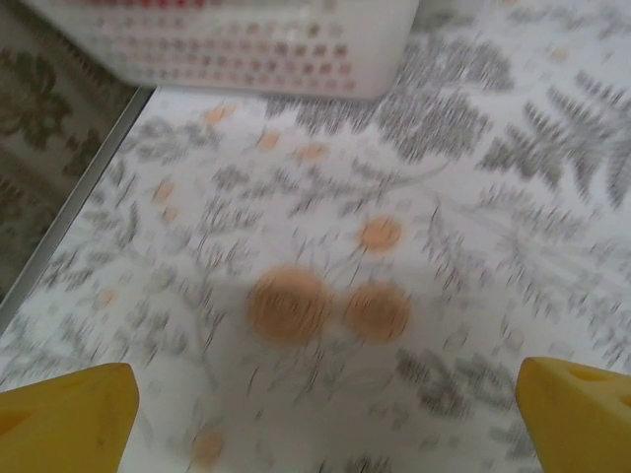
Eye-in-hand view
Can you tell how far point (439, 378) is from the camera? [cm] A rough figure will do.
15 cm
Can you tell how far point (69, 241) is from the camera? [cm] A rough figure will do.
22 cm
Can you tell how far point (114, 401) is from the camera? [cm] A rough figure will do.
9 cm
Can you tell how far point (226, 137) is from the camera? [cm] A rough figure will do.
24 cm
